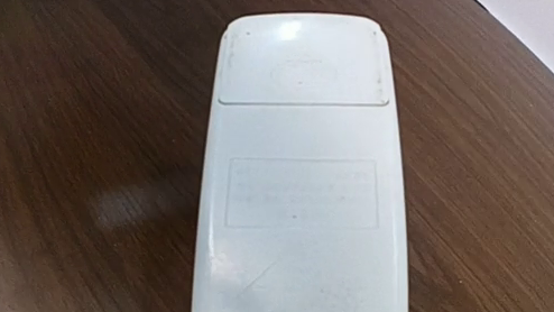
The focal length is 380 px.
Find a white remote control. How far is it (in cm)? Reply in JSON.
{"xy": [299, 305], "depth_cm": 8.1}
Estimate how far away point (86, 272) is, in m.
0.160
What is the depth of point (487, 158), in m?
0.295
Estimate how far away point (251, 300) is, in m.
0.082
